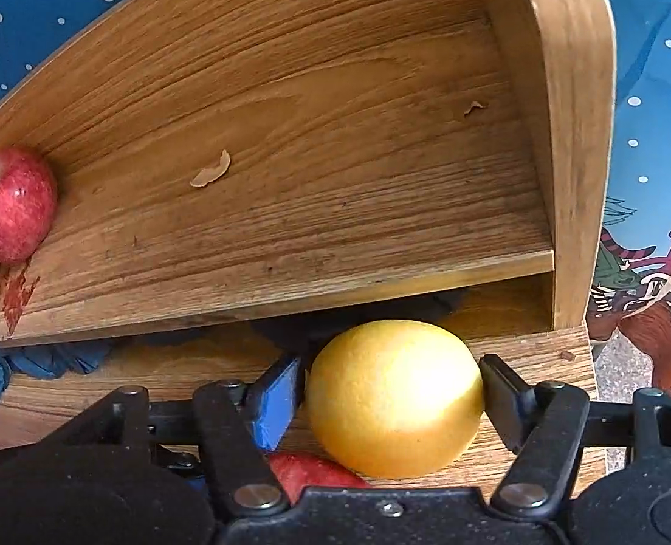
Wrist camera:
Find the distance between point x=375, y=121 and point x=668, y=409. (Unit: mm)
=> 123
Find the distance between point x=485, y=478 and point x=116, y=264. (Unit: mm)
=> 172
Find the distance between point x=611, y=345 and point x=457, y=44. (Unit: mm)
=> 793
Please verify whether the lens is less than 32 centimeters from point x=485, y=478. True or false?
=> true
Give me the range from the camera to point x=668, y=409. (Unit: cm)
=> 7.2
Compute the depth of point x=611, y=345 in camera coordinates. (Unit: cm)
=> 73.8
